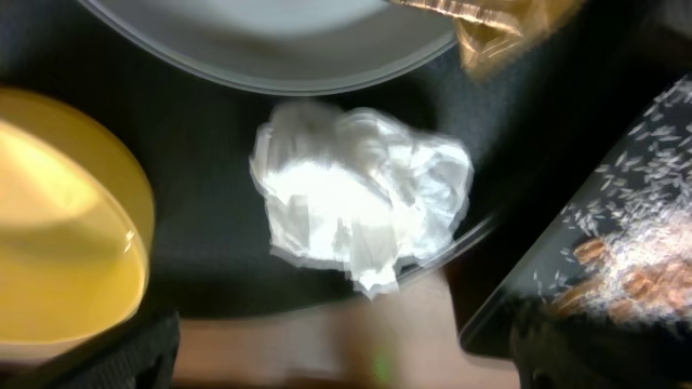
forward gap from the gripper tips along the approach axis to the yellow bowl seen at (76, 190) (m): 0.088
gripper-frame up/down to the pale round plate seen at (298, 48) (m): up: 0.066
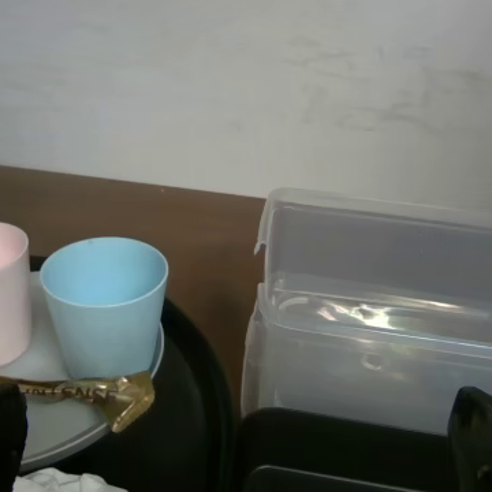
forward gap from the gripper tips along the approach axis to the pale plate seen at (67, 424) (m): 0.132
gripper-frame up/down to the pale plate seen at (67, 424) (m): down: 0.146
